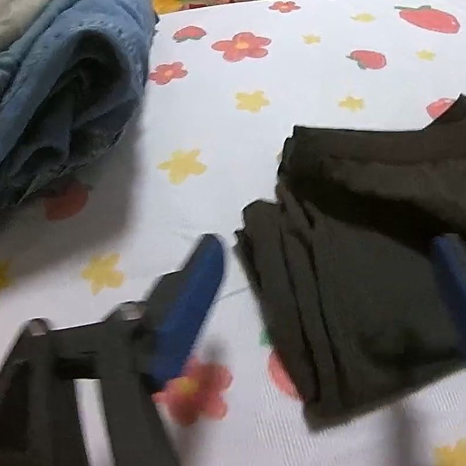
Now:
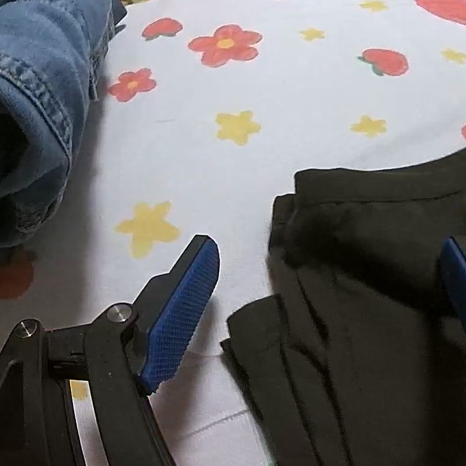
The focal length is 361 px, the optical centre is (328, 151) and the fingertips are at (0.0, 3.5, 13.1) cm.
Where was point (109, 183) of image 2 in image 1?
[151, 138]
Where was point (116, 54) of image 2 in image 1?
[151, 51]
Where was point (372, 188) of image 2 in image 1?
[354, 147]
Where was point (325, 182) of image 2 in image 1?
[316, 138]
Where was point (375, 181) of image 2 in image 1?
[356, 141]
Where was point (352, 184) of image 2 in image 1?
[337, 142]
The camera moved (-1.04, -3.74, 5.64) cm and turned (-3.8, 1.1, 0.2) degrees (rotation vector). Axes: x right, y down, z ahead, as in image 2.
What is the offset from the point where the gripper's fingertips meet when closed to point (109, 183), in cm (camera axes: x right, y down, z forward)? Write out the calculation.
Match in image 1: (151, 138)
Lens distortion: too large to triangulate
Estimated depth ≈ 14.9 cm
Right of the camera ≈ -10.5 cm
Down from the camera ≈ 1.5 cm
Offset = (right, down, depth) − fingertips = (-10.5, 1.5, 14.9) − (0.0, 3.5, 13.1) = (-10.5, -2.0, 1.8) cm
Between the fingers? no
